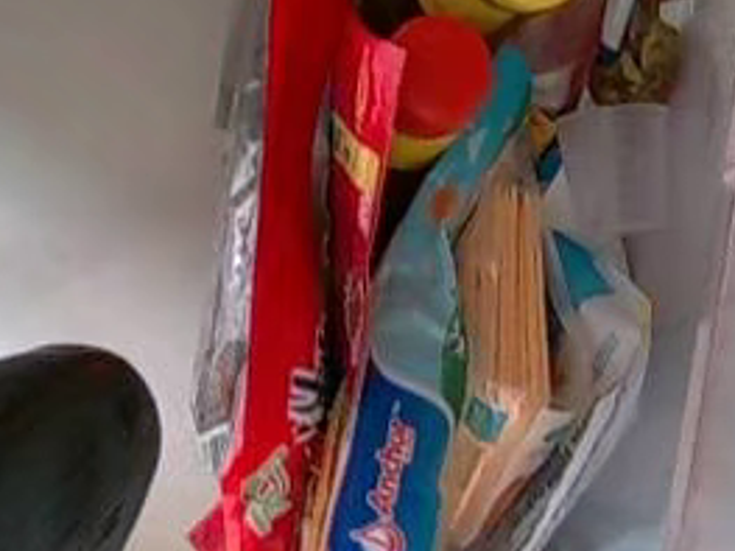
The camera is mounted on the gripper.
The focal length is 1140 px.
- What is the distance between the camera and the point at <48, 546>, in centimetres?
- 7.9cm
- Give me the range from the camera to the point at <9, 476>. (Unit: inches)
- 2.9in
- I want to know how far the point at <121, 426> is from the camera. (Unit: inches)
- 3.8in
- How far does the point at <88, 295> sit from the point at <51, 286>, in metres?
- 0.019m
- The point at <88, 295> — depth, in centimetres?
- 60.7cm
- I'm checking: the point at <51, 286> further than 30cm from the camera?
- yes
